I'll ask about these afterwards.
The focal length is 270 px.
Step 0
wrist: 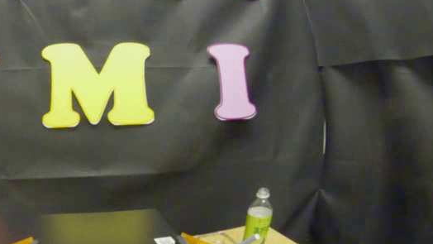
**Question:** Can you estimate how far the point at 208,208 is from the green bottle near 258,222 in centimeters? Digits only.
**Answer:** 33.5

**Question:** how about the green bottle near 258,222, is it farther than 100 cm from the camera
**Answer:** Nope.

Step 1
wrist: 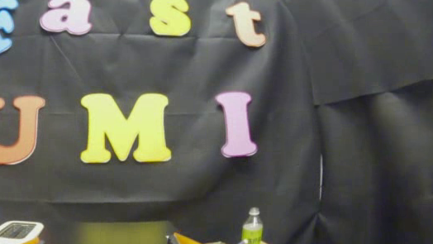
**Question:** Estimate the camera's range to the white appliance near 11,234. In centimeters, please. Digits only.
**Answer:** 43.7

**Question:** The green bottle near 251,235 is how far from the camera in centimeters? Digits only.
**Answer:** 69.9

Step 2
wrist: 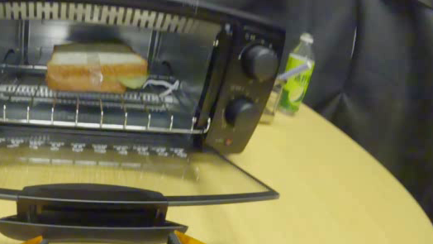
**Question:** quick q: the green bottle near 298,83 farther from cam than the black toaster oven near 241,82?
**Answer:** Yep.

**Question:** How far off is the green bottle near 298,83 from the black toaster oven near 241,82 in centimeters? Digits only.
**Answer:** 32.1

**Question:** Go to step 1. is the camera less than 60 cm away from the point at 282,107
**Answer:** Nope.

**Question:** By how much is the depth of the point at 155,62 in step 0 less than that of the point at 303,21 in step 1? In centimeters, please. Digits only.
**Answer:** 58.3

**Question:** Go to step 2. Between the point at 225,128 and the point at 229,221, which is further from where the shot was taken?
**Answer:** point at 225,128

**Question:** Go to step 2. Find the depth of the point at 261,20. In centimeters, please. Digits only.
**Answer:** 25.2

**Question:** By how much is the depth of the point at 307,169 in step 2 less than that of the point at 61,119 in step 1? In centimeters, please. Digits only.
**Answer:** 49.6

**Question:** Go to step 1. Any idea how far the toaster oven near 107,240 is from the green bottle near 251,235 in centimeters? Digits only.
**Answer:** 41.2

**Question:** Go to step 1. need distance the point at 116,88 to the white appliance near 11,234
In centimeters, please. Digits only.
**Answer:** 74.3

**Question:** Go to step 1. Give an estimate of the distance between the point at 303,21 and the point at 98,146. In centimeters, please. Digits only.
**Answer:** 134.8

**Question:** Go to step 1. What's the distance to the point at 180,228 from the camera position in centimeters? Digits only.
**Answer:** 93.9

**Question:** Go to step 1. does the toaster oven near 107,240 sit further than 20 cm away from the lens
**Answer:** Yep.

